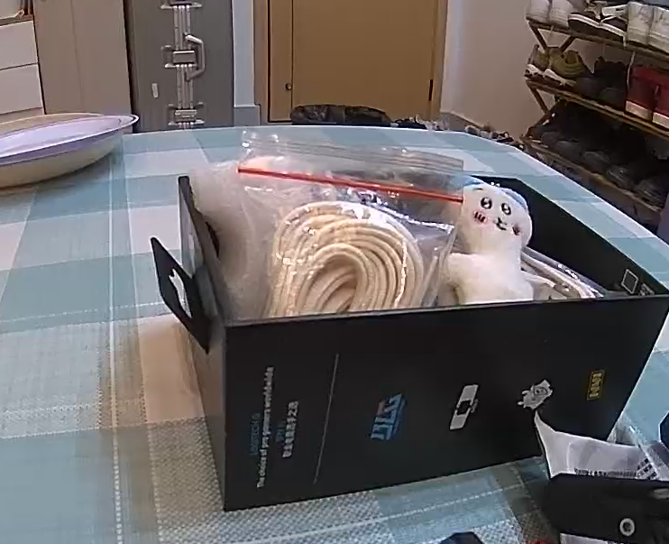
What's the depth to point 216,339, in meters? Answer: 0.148m.
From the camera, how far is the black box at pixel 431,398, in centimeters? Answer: 16.9cm.
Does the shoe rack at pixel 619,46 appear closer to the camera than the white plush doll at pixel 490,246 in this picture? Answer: No.
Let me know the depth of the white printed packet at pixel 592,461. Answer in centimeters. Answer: 18.7cm.
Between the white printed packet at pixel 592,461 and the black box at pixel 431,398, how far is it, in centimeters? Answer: 7.8cm.
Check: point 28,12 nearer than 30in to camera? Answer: No.
